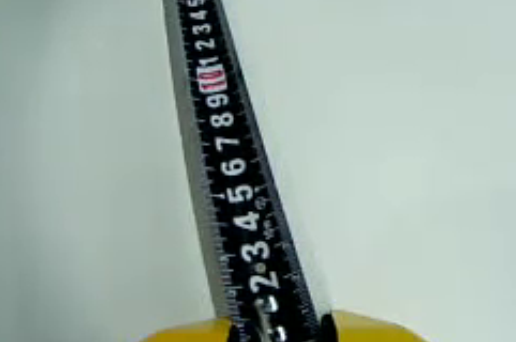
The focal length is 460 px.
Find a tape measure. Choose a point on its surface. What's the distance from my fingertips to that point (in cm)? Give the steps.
Where the fingertips would meet: pixel (282, 314), depth ≈ 12.5 cm
Tape measure: pixel (243, 223), depth ≈ 13.6 cm
Forward = object depth - fingertip depth = 13.6 - 12.5 = 1.1 cm
Right of the fingertips ≈ -1.2 cm
Down from the fingertips ≈ -2.6 cm
Straight-line distance = √(forward² + right² + down²) = √(1.1² + (-1.2)² + (-2.6)²) = 3.1 cm
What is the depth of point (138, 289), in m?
0.134
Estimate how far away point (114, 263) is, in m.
0.140
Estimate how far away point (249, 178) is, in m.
0.145
